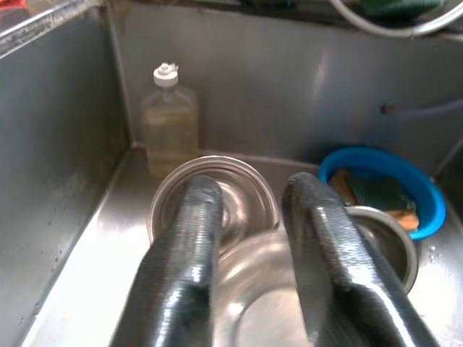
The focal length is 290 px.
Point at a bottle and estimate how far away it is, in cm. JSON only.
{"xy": [168, 119], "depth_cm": 36.2}
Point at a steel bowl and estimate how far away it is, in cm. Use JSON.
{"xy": [230, 206], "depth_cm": 35.0}
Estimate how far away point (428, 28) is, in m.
0.311
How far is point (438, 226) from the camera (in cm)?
34.1
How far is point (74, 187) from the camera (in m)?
0.318
